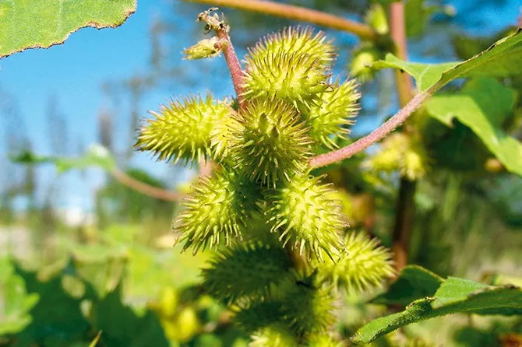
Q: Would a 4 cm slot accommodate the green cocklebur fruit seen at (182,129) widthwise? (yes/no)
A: yes
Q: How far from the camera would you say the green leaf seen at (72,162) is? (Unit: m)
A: 0.377 m
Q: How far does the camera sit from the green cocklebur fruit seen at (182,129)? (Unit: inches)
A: 7.8 in
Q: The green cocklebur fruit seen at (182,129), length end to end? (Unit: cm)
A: 2.4 cm
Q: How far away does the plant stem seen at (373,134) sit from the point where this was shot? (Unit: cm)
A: 19.1 cm
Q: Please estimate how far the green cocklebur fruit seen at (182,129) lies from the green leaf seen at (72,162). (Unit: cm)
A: 19.3 cm
